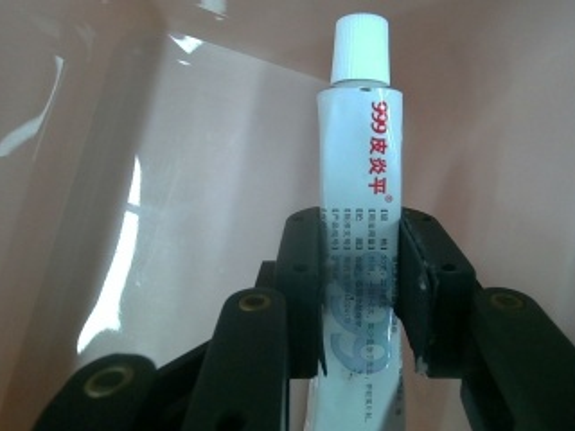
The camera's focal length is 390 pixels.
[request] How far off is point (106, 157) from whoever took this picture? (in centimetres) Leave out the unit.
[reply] 17.9
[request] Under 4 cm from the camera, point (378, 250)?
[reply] nope
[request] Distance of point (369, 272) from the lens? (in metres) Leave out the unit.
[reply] 0.095
